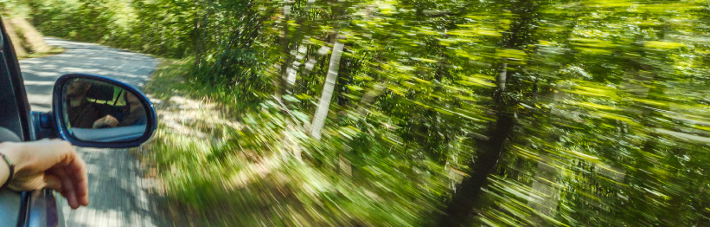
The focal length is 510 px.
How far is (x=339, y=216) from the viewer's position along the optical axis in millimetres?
4103

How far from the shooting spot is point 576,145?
3.56 metres

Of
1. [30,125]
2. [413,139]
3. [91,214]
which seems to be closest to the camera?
[30,125]

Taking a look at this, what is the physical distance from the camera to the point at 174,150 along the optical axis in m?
5.91

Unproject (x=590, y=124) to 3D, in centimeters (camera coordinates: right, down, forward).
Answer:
(157, 7, 347)

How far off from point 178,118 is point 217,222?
15.6 feet

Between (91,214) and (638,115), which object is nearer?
(638,115)

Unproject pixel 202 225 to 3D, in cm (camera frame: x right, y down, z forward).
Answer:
(-119, 87, 395)

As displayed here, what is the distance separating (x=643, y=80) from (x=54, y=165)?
315cm

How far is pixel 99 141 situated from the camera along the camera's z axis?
2.07m

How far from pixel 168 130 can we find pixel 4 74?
535 centimetres

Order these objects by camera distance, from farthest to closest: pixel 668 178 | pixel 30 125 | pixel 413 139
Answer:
pixel 413 139 > pixel 668 178 > pixel 30 125

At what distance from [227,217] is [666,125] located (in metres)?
3.12

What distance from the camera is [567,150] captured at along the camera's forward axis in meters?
3.61

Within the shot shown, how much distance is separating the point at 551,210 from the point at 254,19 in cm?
725

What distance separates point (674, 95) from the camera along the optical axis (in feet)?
9.92

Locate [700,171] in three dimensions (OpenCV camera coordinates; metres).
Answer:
(1.99, 0.33, 3.00)

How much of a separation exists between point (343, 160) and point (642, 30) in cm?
294

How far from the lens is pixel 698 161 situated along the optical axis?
300 cm

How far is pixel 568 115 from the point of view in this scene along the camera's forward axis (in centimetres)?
360

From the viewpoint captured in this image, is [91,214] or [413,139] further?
[413,139]

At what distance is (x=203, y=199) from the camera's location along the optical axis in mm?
4395

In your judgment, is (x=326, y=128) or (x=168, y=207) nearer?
(x=168, y=207)
